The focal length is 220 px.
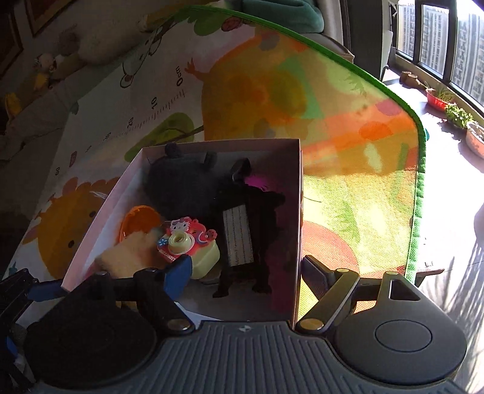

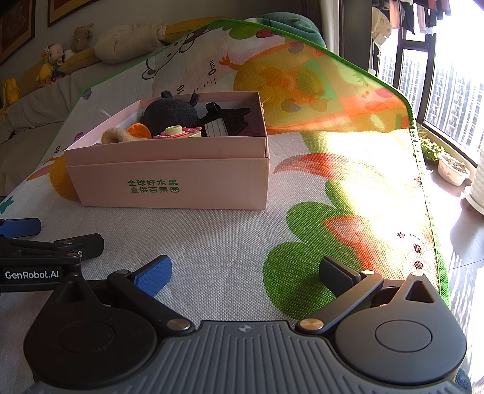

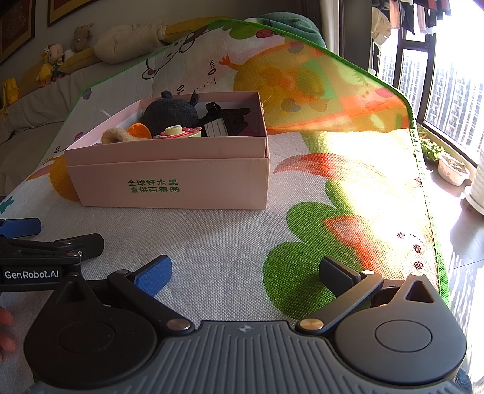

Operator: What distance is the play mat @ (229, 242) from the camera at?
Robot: Approx. 17.1 centimetres.
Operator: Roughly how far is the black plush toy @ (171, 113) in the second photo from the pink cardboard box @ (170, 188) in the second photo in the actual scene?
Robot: Approx. 13.8 centimetres.
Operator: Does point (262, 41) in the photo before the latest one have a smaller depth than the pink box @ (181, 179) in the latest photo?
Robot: No.
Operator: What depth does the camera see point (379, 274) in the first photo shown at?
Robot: Approx. 17.3 centimetres.
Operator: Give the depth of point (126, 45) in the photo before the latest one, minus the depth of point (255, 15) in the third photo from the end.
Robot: 42.6 centimetres.
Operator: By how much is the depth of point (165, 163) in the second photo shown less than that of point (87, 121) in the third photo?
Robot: 43.4 centimetres.
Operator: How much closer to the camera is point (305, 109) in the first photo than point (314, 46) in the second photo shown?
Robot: 8.5 centimetres.
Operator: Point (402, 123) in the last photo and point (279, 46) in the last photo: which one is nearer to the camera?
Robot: Point (402, 123) in the last photo.
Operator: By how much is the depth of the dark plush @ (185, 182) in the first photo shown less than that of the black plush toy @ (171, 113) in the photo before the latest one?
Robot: 5.2 centimetres.
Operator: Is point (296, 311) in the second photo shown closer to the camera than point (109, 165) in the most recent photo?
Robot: Yes.
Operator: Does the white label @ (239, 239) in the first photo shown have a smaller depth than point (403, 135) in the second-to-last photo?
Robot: Yes.
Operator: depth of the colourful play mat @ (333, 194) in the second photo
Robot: Approx. 21.8 centimetres.
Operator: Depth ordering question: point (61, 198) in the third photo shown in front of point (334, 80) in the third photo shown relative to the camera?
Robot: Yes.
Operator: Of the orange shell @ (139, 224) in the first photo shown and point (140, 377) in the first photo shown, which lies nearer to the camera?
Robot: Point (140, 377) in the first photo shown.
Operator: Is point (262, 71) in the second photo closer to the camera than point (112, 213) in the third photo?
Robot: No.
